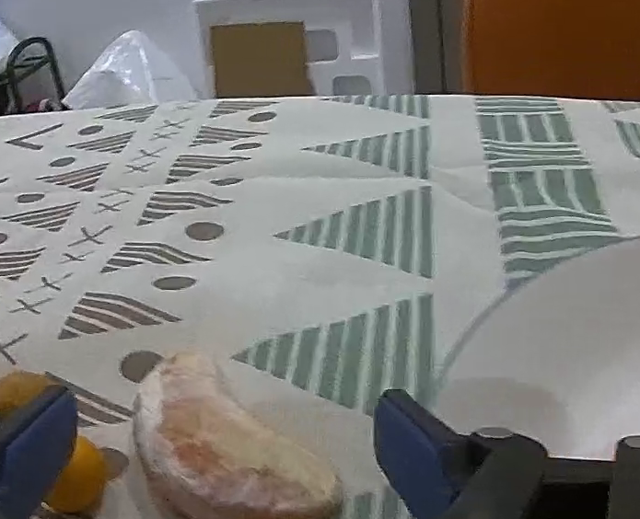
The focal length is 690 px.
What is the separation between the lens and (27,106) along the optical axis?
5.989 feet

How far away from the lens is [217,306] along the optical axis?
0.277 metres

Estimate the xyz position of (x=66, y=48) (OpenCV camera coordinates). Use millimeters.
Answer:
(-701, -596, 1775)

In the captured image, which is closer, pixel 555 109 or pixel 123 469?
pixel 123 469

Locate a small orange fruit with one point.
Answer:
(78, 472)

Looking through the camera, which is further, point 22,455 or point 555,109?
point 555,109

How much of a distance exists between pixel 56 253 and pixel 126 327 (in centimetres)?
8.8

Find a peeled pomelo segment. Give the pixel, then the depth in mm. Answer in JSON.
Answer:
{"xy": [230, 469], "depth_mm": 192}

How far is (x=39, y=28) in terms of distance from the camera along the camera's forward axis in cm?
175.6

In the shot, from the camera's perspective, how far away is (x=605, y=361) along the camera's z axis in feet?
0.693

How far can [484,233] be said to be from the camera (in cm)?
30.3

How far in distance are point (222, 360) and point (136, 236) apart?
0.109m

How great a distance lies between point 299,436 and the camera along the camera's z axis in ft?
0.718

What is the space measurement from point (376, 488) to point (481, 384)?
45 mm

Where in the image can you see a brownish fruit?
(18, 390)

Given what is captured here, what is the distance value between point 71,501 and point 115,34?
1.745 metres

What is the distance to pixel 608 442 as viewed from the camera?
0.197 meters

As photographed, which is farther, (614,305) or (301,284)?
(301,284)

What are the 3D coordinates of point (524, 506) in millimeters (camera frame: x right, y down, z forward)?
(26, 30, 78)

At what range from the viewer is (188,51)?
5.639 feet
